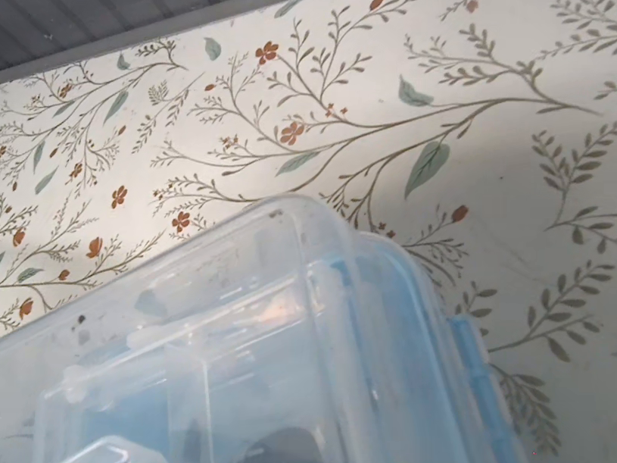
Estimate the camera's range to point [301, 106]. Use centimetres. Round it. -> I'd say 32 cm.
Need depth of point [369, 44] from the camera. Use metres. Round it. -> Roughly 0.32 m from the viewpoint.
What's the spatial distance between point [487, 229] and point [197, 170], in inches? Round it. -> I get 8 in.
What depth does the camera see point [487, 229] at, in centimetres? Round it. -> I'd say 24 cm.
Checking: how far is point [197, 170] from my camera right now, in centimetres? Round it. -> It's 34 cm away.
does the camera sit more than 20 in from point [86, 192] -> no
